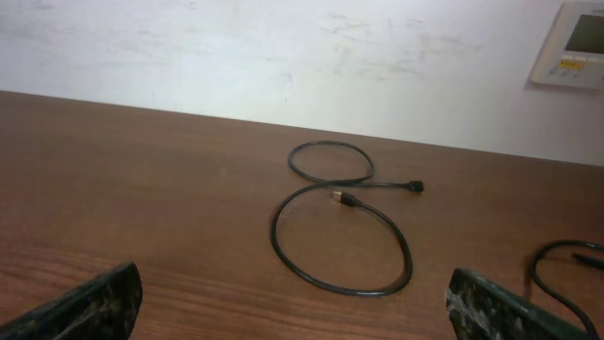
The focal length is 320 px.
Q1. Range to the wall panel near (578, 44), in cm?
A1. 50.2 cm

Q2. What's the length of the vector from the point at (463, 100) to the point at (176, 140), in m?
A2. 0.514 m

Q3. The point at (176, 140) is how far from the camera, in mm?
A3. 533 mm

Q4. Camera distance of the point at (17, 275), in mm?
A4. 279 mm

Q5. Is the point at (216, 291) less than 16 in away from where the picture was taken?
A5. Yep

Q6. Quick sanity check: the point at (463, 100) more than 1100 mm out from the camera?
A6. Nope

